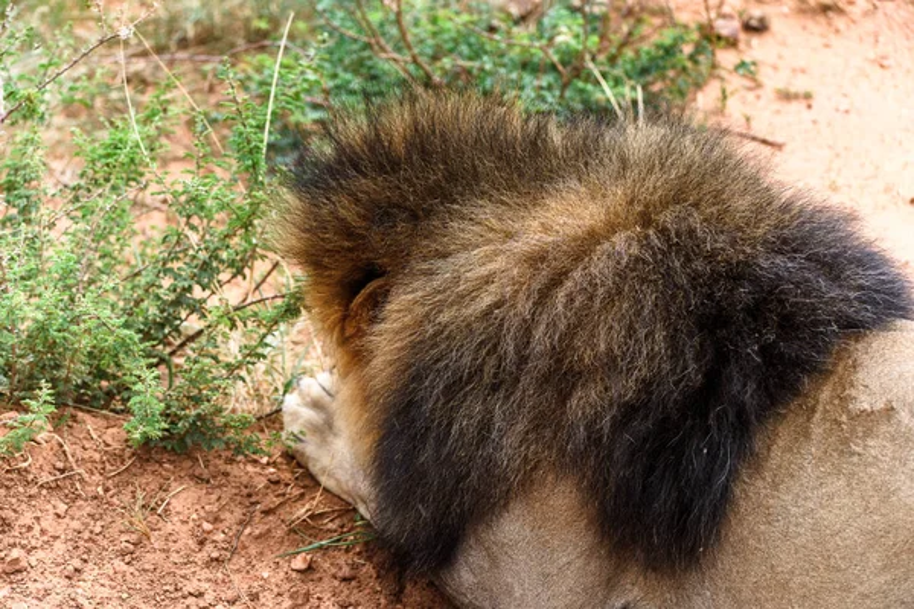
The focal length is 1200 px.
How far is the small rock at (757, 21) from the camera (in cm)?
702.7
